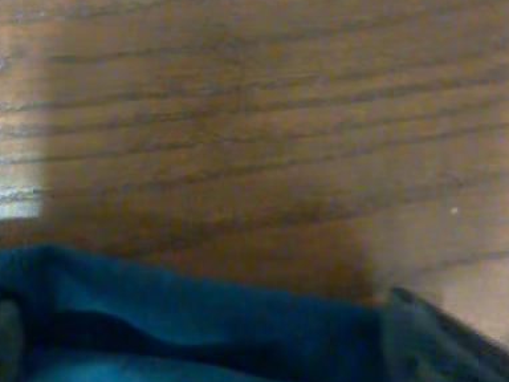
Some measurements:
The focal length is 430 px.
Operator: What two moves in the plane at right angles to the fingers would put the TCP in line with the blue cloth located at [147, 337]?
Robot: left 1.1 centimeters; down 0.2 centimeters
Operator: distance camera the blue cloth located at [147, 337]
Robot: 9.5 centimeters
